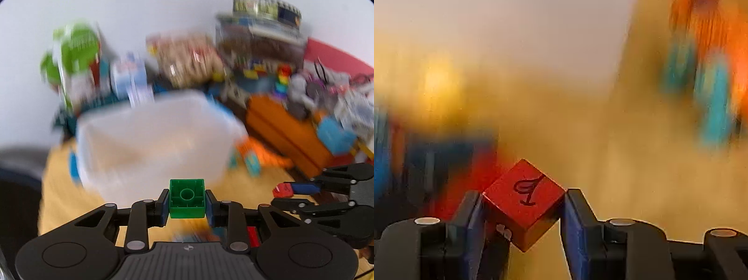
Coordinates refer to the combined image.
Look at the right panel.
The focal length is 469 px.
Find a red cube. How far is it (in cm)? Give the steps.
Location: (525, 205)
Endpoints: (502, 225), (545, 175)
Apparent span = √((545 - 502)² + (225 - 175)²) = 66 px
Real span ≈ 2.0 cm
Depth = focal length × real span / apparent span = 469 × 2.0 / 66 = 14.2 cm
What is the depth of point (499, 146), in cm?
27.8
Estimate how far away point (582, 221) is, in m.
0.11
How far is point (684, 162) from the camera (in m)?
0.26
